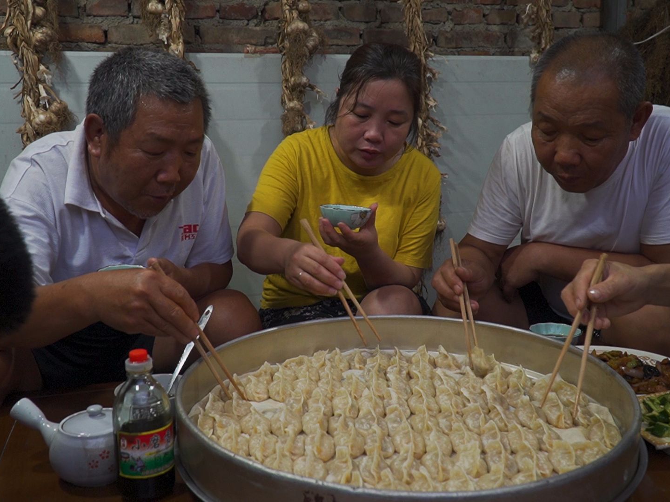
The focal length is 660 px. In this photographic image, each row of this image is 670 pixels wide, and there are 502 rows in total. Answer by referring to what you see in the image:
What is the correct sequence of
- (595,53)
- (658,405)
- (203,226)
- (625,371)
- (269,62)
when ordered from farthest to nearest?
(269,62)
(203,226)
(595,53)
(625,371)
(658,405)

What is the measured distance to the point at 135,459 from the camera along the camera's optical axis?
112 cm

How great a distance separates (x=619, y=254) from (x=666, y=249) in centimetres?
15

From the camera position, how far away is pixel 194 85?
75.3 inches

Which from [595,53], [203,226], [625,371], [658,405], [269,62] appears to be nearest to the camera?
[658,405]

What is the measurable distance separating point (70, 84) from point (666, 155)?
8.11ft

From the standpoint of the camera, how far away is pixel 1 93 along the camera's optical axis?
2.92m

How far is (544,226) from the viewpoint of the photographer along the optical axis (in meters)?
2.44

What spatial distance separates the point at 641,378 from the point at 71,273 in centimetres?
166

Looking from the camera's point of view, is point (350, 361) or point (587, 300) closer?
point (587, 300)

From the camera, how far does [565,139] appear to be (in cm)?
199

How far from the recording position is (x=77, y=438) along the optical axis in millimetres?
1183

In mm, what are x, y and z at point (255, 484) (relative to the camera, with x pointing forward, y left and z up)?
(1017, 122, -357)

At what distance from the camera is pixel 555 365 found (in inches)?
58.5

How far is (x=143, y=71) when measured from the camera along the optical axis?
1874mm

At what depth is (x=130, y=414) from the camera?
114 cm

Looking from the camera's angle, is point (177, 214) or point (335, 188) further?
point (335, 188)

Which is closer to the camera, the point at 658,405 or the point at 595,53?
the point at 658,405

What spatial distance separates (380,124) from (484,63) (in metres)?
1.49

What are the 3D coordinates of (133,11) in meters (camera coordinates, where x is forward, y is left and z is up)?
(3.18, 0.95, 1.13)

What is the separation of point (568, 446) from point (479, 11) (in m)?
3.06

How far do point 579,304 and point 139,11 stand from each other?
2596mm

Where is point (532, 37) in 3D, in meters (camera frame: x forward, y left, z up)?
(3.57, -1.08, 1.16)
